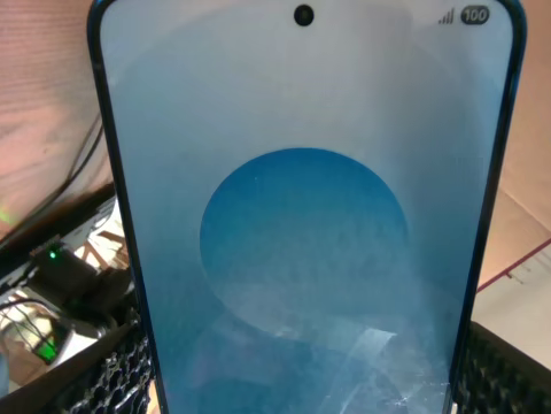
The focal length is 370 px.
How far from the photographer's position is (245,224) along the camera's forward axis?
0.079 meters

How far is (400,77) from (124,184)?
0.057m

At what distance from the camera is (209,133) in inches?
2.87

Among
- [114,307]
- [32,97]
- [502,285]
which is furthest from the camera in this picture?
[502,285]

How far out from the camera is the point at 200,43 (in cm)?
6.7

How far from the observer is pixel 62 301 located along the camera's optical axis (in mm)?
484

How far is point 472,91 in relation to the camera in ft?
0.213

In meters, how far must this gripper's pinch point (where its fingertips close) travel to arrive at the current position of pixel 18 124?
0.334

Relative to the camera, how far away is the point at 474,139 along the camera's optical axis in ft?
0.223

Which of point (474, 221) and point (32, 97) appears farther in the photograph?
point (32, 97)

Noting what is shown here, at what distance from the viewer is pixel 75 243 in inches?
21.96

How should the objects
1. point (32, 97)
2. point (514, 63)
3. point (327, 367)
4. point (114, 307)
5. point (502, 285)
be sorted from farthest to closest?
point (502, 285), point (114, 307), point (32, 97), point (327, 367), point (514, 63)

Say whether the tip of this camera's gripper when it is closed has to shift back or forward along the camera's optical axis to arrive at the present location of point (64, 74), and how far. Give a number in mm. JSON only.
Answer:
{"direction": "forward", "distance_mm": 234}

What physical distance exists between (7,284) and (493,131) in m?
0.542

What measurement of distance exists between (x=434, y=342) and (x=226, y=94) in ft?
0.232

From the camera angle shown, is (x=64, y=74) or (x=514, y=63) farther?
(x=64, y=74)

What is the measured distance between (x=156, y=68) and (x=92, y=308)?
1.551ft

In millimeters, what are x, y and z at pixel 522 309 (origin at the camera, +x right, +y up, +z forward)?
(2008, -835, 2851)

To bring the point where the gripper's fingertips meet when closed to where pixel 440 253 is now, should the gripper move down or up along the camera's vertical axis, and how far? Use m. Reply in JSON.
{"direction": "up", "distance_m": 0.024}

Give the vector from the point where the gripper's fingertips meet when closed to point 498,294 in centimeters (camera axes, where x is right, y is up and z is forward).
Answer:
(198.2, -74.9, 305.7)

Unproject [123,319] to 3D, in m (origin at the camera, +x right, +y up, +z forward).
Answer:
(-0.191, -0.141, 0.485)

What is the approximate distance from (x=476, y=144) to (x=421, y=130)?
0.011m

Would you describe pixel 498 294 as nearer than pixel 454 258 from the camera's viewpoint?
No

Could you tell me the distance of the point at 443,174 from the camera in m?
0.071

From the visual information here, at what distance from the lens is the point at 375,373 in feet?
0.286

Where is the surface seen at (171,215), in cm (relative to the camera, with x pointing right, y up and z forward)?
(-2.1, -0.2, 7.9)

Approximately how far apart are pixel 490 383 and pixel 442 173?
0.145 feet
